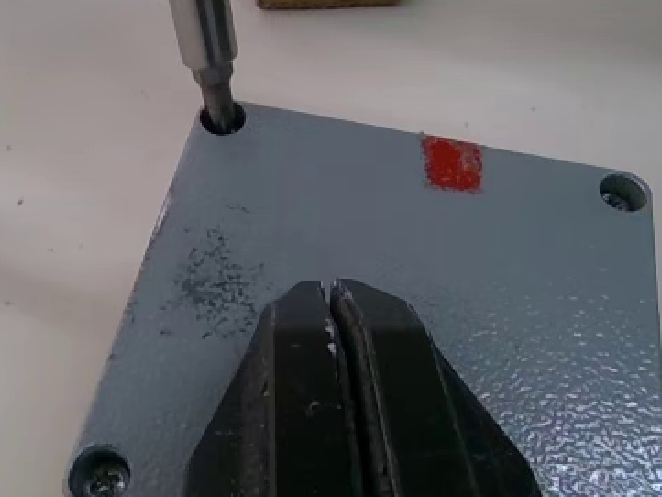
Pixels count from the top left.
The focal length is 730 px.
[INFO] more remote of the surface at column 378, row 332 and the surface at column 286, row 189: The surface at column 286, row 189
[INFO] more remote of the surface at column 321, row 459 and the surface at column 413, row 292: The surface at column 413, row 292
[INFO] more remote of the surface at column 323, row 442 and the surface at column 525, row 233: The surface at column 525, row 233
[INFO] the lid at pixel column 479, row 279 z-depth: 112 mm
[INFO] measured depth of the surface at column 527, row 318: 109 mm
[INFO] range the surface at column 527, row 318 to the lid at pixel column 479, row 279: 9 mm
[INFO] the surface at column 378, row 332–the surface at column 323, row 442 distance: 20 mm
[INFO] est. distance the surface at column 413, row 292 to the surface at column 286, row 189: 26 mm
